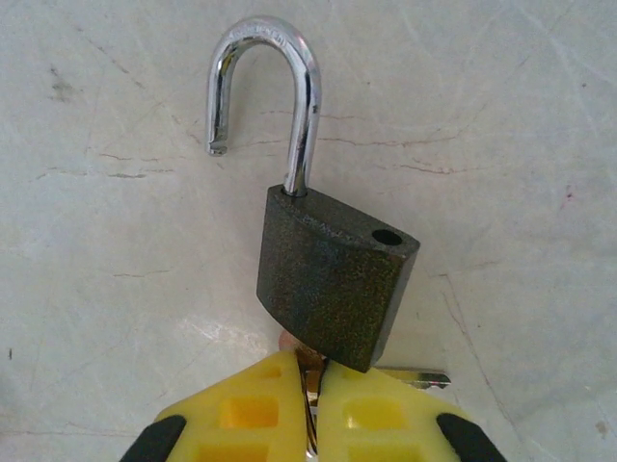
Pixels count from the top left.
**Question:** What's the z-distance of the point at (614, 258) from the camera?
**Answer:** 8.0 centimeters

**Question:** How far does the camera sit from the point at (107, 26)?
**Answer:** 8.7 centimeters

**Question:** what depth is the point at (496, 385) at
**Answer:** 9.1 centimeters

